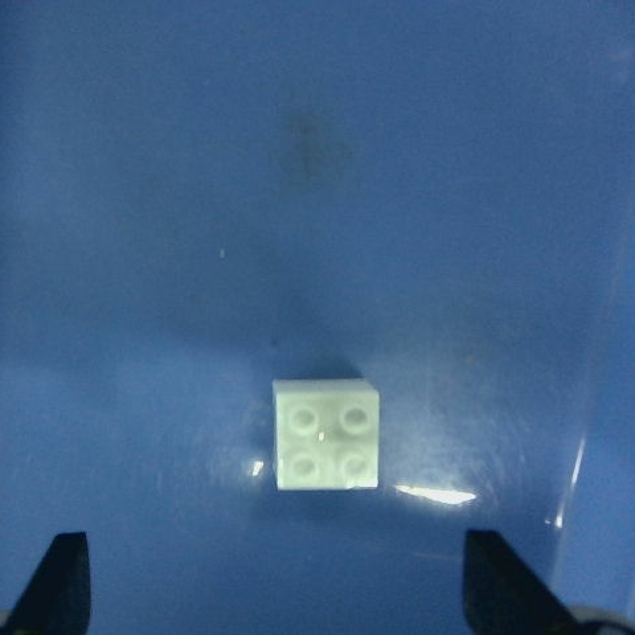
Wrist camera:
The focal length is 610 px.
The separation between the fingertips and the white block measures 49 mm.
